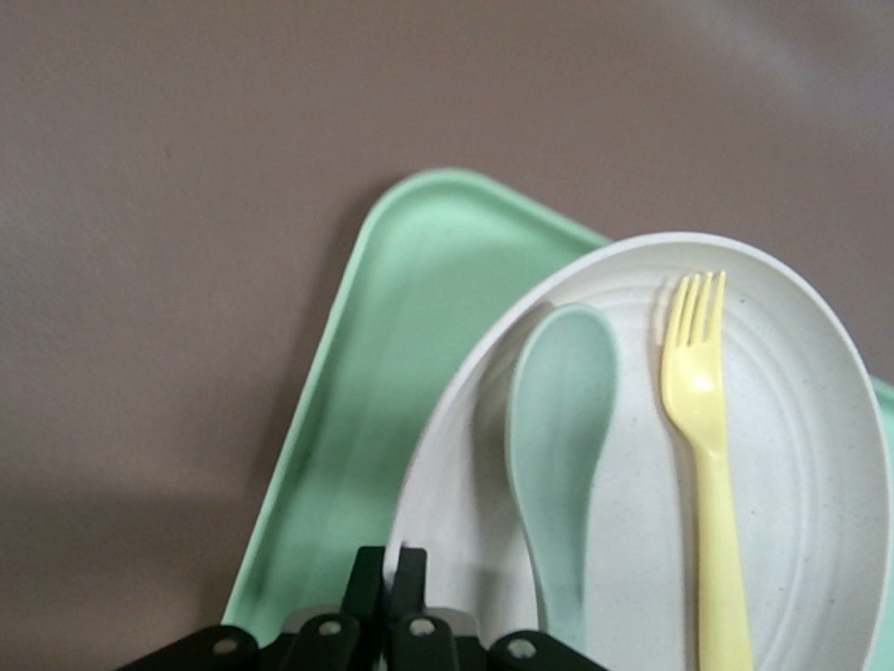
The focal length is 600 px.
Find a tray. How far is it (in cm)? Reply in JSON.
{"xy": [449, 232], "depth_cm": 20.6}
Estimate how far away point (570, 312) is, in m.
0.173
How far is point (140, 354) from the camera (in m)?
0.181
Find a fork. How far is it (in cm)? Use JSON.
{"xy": [691, 353], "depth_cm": 19.2}
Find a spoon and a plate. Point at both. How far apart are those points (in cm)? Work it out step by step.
Spoon: pixel (564, 389), depth ≈ 17.5 cm
Plate: pixel (804, 431), depth ≈ 21.2 cm
Offset across the image ≈ 9.6 cm
Depth offset = 21.2 − 17.5 = 3.7 cm
Straight-line distance = √(offset across the image² + depth offset²) = √(9.6² + 3.7²) = 10.3 cm
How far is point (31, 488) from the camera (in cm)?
17.4
